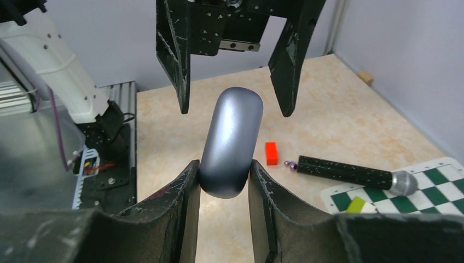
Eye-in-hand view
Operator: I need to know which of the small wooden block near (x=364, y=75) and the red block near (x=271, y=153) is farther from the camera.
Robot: The small wooden block
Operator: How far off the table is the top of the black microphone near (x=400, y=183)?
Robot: 0.051 meters
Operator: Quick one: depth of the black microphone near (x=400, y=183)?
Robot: 0.456 meters
